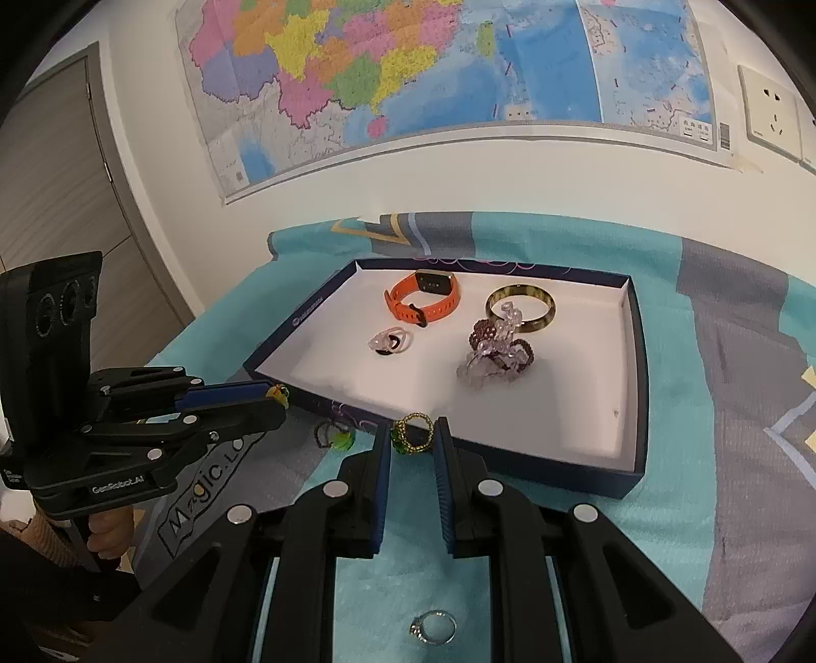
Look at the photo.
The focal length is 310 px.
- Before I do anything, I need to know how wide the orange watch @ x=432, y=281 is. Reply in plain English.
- A gripper closing on the orange watch @ x=432, y=281 needs an opening of about 6.8 centimetres.
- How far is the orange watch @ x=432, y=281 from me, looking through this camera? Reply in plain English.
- Measured from the camera, the orange watch @ x=432, y=281 is 30.3 centimetres away.
